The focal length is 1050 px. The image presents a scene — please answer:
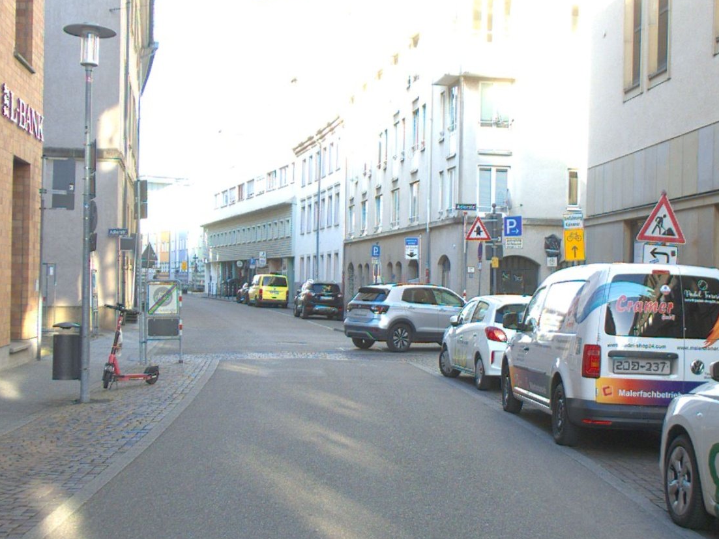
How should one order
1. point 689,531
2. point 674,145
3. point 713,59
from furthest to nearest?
point 674,145 → point 713,59 → point 689,531

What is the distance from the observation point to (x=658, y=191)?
59.8 ft

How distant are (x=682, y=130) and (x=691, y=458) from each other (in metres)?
11.0

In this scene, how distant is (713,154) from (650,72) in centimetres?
315

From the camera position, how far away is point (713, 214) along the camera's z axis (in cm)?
1596

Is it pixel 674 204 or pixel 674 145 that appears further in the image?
pixel 674 145

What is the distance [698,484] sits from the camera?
22.9ft

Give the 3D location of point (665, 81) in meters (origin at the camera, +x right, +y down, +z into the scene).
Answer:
(5.25, -3.07, 17.98)

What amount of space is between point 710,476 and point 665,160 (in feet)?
39.6

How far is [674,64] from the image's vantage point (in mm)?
17181

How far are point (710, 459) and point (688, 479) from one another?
1.39 feet

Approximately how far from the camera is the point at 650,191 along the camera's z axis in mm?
18657

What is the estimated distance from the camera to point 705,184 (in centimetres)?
1622

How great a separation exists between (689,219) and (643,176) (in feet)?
7.89

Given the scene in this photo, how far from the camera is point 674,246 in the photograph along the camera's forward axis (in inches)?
647

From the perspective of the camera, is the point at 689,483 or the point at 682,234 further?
the point at 682,234

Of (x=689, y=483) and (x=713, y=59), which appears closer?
(x=689, y=483)

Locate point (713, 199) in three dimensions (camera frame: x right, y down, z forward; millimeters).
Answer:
(5374, -1013, 15900)

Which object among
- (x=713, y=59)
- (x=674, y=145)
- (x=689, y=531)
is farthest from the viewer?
(x=674, y=145)

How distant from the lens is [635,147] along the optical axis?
19.5 meters

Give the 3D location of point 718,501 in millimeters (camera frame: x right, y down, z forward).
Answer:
(2298, 1418, 6697)

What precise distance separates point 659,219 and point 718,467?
33.8ft

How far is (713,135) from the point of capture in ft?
52.3
